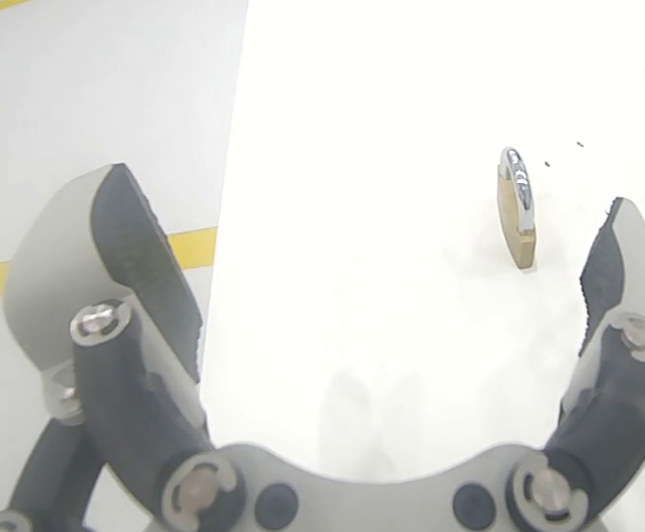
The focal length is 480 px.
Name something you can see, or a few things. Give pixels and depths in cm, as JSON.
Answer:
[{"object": "lock", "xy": [519, 213], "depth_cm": 19.9}]

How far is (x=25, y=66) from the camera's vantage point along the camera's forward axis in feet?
6.434

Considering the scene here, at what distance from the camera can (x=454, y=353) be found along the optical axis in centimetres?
23.4

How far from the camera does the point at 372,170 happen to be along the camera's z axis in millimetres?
290

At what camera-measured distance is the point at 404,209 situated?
0.894ft

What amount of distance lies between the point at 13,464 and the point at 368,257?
1.273m

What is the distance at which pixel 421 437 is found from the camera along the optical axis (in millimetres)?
227

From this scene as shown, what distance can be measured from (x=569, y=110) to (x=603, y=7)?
97 millimetres

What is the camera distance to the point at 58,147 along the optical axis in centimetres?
164.9

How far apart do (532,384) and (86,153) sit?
1.673m

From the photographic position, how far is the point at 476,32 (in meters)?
0.307

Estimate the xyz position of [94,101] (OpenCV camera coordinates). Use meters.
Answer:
(-0.811, -0.581, 1.694)

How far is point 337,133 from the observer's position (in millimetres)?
311

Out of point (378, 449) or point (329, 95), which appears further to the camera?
point (329, 95)

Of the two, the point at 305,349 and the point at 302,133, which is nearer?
the point at 305,349

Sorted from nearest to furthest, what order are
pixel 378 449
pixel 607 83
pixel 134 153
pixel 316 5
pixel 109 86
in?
pixel 378 449, pixel 607 83, pixel 316 5, pixel 134 153, pixel 109 86

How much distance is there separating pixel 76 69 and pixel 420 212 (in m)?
1.985

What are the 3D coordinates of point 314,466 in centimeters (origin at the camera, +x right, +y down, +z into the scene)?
(-0.3, 9.2, 23.8)
